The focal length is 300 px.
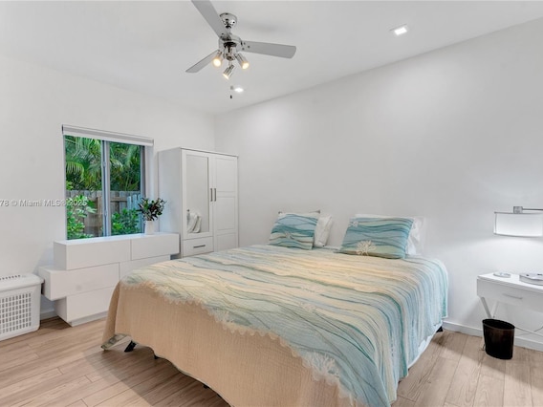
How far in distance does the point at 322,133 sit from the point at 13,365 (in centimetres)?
354

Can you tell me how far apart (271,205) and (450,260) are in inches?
86.8

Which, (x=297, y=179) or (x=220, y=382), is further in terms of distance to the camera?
(x=297, y=179)

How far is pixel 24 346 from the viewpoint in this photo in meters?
2.50

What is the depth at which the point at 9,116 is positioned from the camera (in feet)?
9.39

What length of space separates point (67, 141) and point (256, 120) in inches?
92.0

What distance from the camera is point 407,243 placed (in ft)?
9.16

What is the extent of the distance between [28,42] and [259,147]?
2630mm

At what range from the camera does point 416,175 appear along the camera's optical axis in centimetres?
295

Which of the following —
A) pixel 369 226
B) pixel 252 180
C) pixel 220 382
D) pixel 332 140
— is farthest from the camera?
pixel 252 180

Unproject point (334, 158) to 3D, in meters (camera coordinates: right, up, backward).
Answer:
(0.74, 0.53, -3.52)

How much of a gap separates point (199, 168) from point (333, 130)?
70.9 inches

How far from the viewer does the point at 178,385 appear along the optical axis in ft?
6.37

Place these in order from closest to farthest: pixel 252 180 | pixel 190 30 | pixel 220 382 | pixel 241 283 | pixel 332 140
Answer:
1. pixel 220 382
2. pixel 241 283
3. pixel 190 30
4. pixel 332 140
5. pixel 252 180

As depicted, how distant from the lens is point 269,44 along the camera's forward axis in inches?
83.6

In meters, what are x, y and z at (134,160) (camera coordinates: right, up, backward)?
(-1.85, 0.58, -4.03)

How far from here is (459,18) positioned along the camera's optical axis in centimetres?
232

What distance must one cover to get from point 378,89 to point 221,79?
1.73 metres

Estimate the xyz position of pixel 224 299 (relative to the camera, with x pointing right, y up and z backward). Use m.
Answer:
(-0.27, -0.54, -1.68)

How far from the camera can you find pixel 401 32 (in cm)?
246

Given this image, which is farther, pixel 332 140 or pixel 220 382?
pixel 332 140

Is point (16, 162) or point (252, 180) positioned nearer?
point (16, 162)

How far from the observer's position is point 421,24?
2386 millimetres
